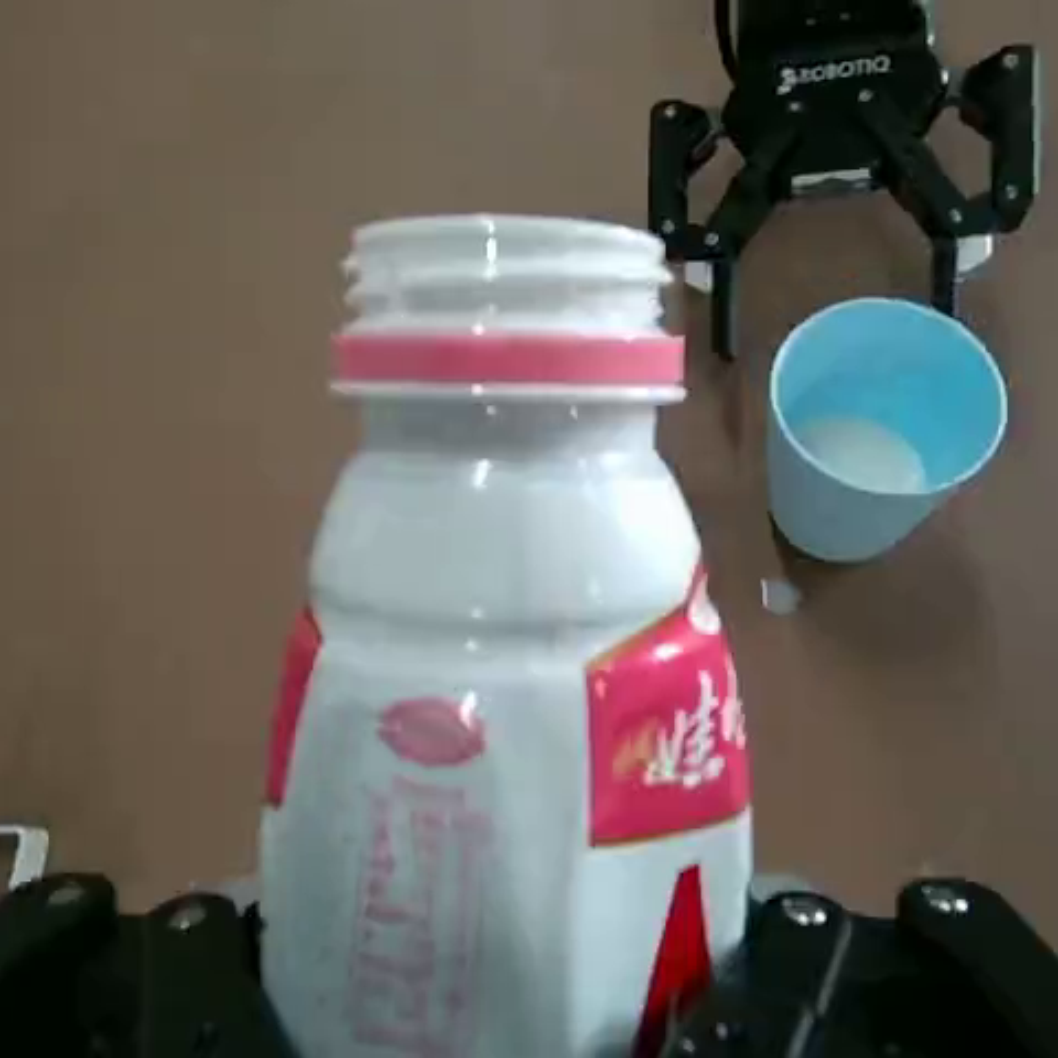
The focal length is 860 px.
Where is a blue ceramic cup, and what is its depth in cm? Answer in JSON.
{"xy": [889, 402], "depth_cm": 33.3}
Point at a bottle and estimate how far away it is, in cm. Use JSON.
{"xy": [505, 832], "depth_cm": 8.2}
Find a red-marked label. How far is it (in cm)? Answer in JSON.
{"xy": [662, 693], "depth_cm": 8.6}
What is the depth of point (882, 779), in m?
0.309
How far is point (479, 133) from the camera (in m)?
0.452
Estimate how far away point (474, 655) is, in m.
0.083
